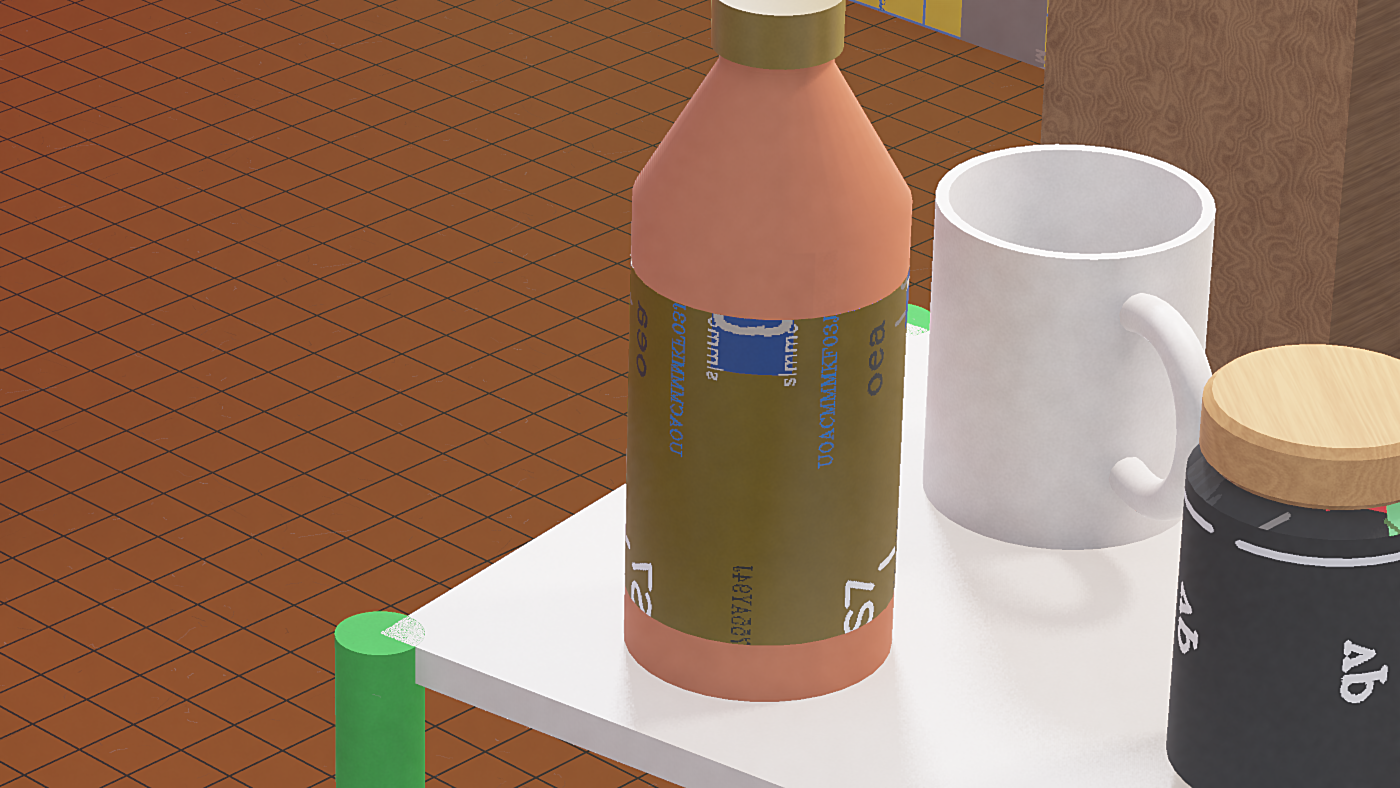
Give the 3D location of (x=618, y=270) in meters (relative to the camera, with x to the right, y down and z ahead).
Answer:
(-0.071, -0.107, 4.597)

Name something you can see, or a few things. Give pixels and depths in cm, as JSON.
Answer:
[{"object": "mug", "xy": [1066, 345], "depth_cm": 127.6}]

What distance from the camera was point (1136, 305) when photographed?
126.8 centimetres

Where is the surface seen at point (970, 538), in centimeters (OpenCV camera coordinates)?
(6.7, 3.6, 130.5)

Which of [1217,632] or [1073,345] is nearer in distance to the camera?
[1217,632]

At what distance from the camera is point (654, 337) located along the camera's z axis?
1.202 metres

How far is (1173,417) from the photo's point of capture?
1297 mm

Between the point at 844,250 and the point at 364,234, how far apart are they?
3.486 meters

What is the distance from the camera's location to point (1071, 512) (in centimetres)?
129.6

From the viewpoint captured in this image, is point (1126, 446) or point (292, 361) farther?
point (292, 361)

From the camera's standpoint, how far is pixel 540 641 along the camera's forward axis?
125.3 centimetres

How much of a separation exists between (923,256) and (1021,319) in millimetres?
3366

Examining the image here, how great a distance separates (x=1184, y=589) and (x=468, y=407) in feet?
10.464

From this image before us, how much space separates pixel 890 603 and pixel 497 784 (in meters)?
2.580

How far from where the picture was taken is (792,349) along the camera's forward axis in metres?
1.189

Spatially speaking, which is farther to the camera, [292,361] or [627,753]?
[292,361]

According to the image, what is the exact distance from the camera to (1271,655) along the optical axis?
1158mm

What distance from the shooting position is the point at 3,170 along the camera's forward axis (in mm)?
4756
